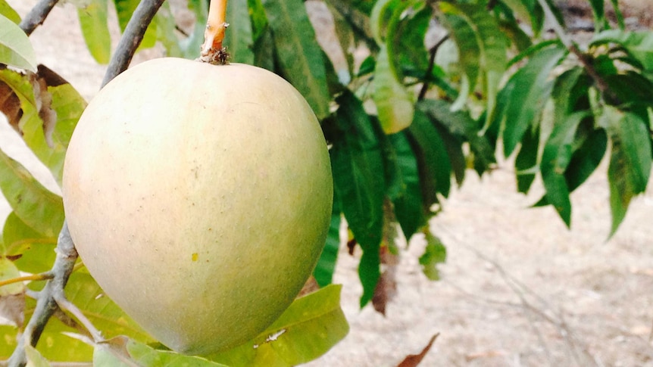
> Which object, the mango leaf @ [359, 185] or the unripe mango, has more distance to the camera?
mango leaf
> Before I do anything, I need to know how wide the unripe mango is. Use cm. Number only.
10.2
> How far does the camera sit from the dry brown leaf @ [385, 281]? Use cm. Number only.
68.4
